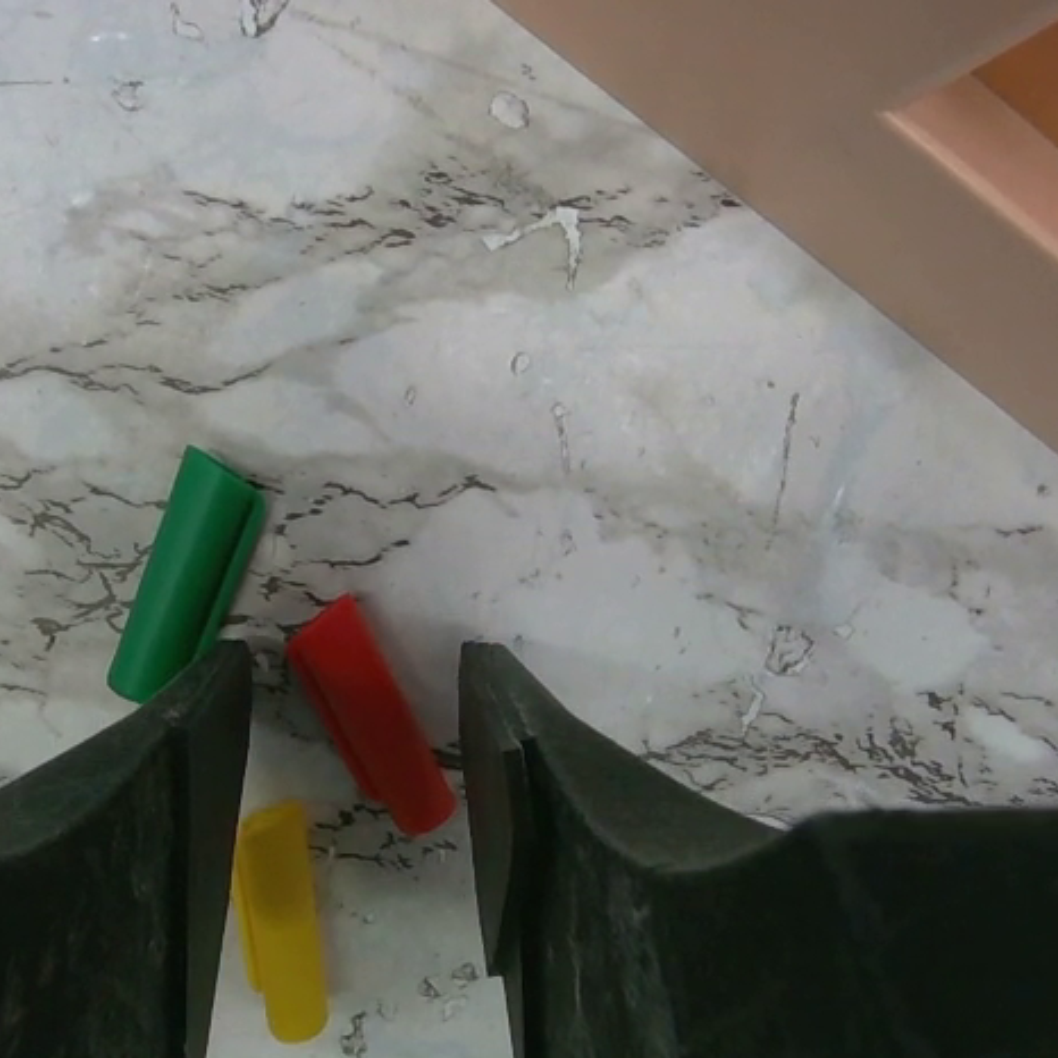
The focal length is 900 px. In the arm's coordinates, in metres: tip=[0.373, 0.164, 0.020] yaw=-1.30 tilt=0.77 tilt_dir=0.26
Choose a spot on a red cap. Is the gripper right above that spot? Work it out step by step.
Red cap: at (334, 657)
Going straight down, the gripper lands at: (356, 658)
Offset right in the image ~ -0.004 m
Offset up in the image ~ 0.002 m
Image right, in the arm's axes = (cos(yaw), sin(yaw)) = (cos(-1.30), sin(-1.30)) = (0.267, -0.964)
Image up, in the arm's axes = (-sin(yaw), cos(yaw)) = (0.964, 0.267)
Move = offset right * image right + offset up * image up = -0.004 * (0.267, -0.964) + 0.002 * (0.964, 0.267) = (0.001, 0.004) m
Goal = tip + move = (0.373, 0.164) + (0.001, 0.004) = (0.374, 0.168) m
Length of the move = sqrt(0.001**2 + 0.004**2) = 0.004 m
Lined up (within 0.02 m)? 0.004 < 0.02, so yes
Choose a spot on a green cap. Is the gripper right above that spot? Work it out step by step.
Green cap: at (214, 516)
Going straight down, the gripper lands at: (356, 658)
Offset right in the image ~ -0.021 m
Offset up in the image ~ 0.025 m
Image right, in the arm's axes = (cos(yaw), sin(yaw)) = (cos(-1.30), sin(-1.30)) = (0.267, -0.964)
Image up, in the arm's axes = (-sin(yaw), cos(yaw)) = (0.964, 0.267)
Move = offset right * image right + offset up * image up = -0.021 * (0.267, -0.964) + 0.025 * (0.964, 0.267) = (0.018, 0.027) m
Goal = tip + move = (0.373, 0.164) + (0.018, 0.027) = (0.391, 0.191) m
Length of the move = sqrt(0.018**2 + 0.027**2) = 0.032 m
Lined up (within 0.02 m)? 0.032 >= 0.02, so no
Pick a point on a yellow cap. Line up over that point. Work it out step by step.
Yellow cap: at (273, 897)
Going straight down, the gripper lands at: (356, 658)
Offset right in the image ~ -0.014 m
Offset up in the image ~ -0.040 m
Image right, in the arm's axes = (cos(yaw), sin(yaw)) = (cos(-1.30), sin(-1.30)) = (0.267, -0.964)
Image up, in the arm's axes = (-sin(yaw), cos(yaw)) = (0.964, 0.267)
Move = offset right * image right + offset up * image up = -0.014 * (0.267, -0.964) + (-0.040) * (0.964, 0.267) = (-0.042, 0.003) m
Goal = tip + move = (0.373, 0.164) + (-0.042, 0.003) = (0.331, 0.167) m
Length of the move = sqrt((-0.042)**2 + 0.003**2) = 0.042 m
Lined up already (within 0.02 m)? 0.042 >= 0.02, so no
